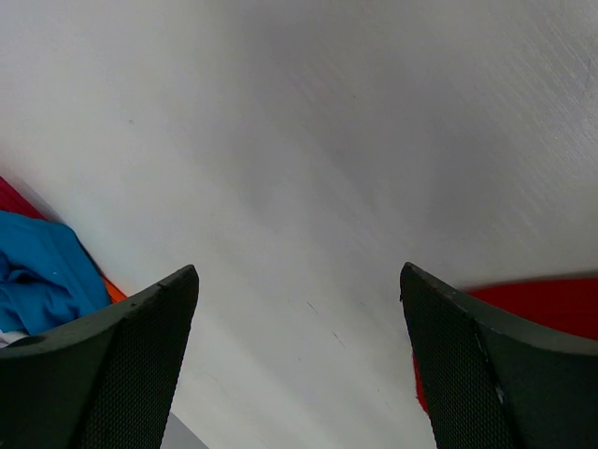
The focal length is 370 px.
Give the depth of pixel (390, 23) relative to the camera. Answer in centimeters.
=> 12.8 centimeters
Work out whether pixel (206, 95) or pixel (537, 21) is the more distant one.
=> Pixel (206, 95)
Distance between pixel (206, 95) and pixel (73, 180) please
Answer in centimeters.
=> 16.1 centimeters
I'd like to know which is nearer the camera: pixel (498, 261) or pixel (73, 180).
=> Pixel (498, 261)
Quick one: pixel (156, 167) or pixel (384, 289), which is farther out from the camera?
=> Pixel (156, 167)
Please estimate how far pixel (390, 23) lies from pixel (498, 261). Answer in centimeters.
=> 10.4 centimeters
